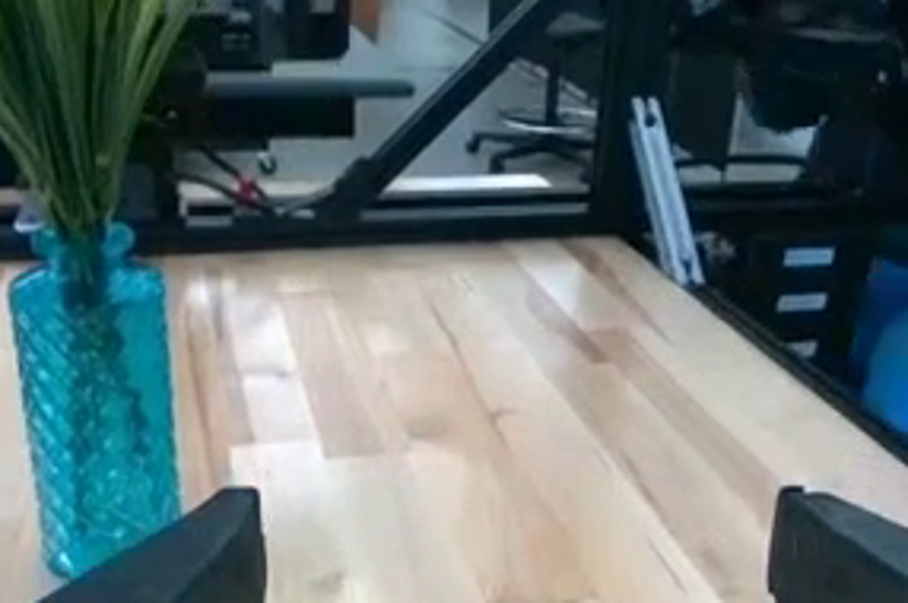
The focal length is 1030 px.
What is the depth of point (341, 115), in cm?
104.8
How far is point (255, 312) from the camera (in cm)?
64.1
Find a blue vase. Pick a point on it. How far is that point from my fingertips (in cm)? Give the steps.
Where the fingertips would meet: pixel (530, 532), depth: about 11.0 cm
Blue vase: pixel (96, 420), depth: about 37.0 cm
Ahead = object depth - fingertip depth = 37.0 - 11.0 = 26.0 cm
Right of the fingertips: about -13.2 cm
Down from the fingertips: about 0.5 cm
Straight-line distance = sqrt(ahead^2 + right^2 + down^2) = sqrt(26.0^2 + (-13.2)^2 + 0.5^2) = 29.2 cm
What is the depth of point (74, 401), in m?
0.366
